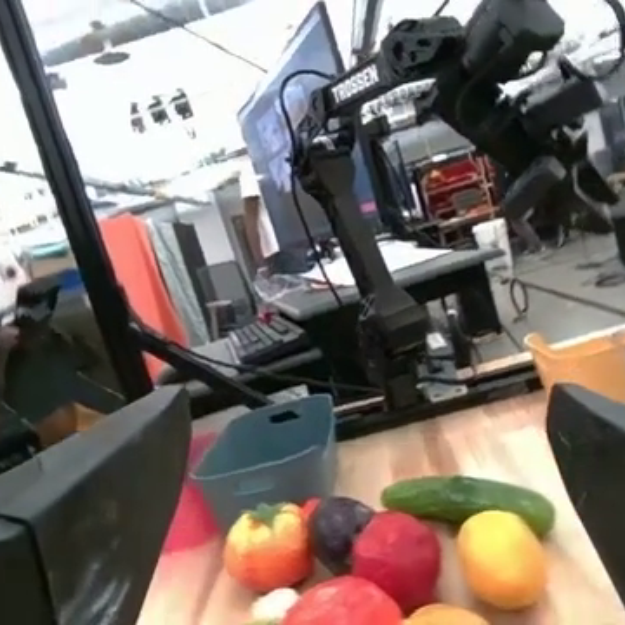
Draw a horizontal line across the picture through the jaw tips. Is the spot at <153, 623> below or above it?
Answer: The spot at <153, 623> appears below the jaw tips in the picture.
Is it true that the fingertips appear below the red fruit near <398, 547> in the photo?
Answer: No.
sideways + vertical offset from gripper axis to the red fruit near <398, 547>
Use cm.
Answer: It's 4.8 centimetres right and 24.3 centimetres down in the gripper's frame.
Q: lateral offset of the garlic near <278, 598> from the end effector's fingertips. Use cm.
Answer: Maybe 4.0 centimetres left.
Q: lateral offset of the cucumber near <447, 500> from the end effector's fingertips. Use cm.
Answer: Maybe 10.4 centimetres right.
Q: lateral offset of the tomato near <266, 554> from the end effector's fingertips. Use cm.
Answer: Maybe 5.3 centimetres left.
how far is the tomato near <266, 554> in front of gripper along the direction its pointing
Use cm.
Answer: About 27.1 centimetres, forward only.
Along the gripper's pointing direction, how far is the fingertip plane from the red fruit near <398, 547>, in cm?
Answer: 22.6 centimetres forward.
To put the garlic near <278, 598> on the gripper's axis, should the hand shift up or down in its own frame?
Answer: To aim directly at the garlic near <278, 598>, the end effector must shift, in its own frame, down.
